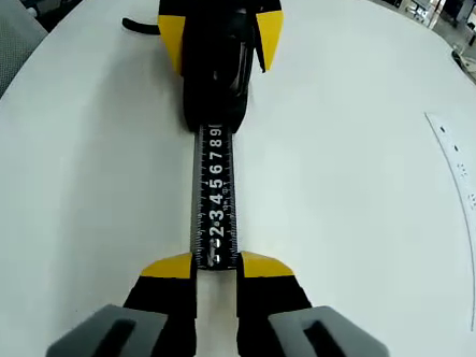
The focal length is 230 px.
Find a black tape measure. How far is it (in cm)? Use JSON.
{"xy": [216, 250], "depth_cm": 11.6}
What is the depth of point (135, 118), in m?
0.180
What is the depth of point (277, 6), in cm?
13.4
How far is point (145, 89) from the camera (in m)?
0.199
